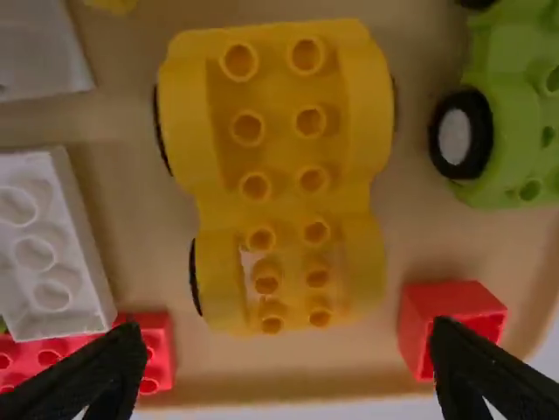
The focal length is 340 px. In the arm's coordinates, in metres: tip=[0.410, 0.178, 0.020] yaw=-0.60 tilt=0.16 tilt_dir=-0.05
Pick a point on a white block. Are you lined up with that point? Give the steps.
White block: pixel (52, 245)
Spot straight below the gripper: (282, 305)
Gap right in the image: about -0.069 m
Gap up in the image: about 0.021 m
Image right, in the arm's axes = (cos(yaw), sin(yaw)) = (cos(-0.60), sin(-0.60)) = (0.825, -0.565)
Image up, in the arm's axes = (-sin(yaw), cos(yaw)) = (0.565, 0.825)
Move = gap right * image right + gap up * image up = -0.069 * (0.825, -0.565) + 0.021 * (0.565, 0.825) = (-0.045, 0.056) m
Goal = tip + move = (0.410, 0.178) + (-0.045, 0.056) = (0.365, 0.234) m
Distance to move = sqrt((-0.045)^2 + 0.056^2) = 0.072 m
Lined up (within 0.02 m)? 0.072 >= 0.02, so no
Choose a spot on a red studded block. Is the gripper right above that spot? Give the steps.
Red studded block: pixel (160, 342)
Spot straight below the gripper: (282, 305)
Gap right in the image: about -0.045 m
Gap up in the image: about -0.025 m
Image right, in the arm's axes = (cos(yaw), sin(yaw)) = (cos(-0.60), sin(-0.60)) = (0.825, -0.565)
Image up, in the arm's axes = (-sin(yaw), cos(yaw)) = (0.565, 0.825)
Move = gap right * image right + gap up * image up = -0.045 * (0.825, -0.565) + (-0.025) * (0.565, 0.825) = (-0.051, 0.005) m
Goal = tip + move = (0.410, 0.178) + (-0.051, 0.005) = (0.359, 0.183) m
Distance to move = sqrt((-0.051)^2 + 0.005^2) = 0.051 m
Lined up (within 0.02 m)? 0.051 >= 0.02, so no
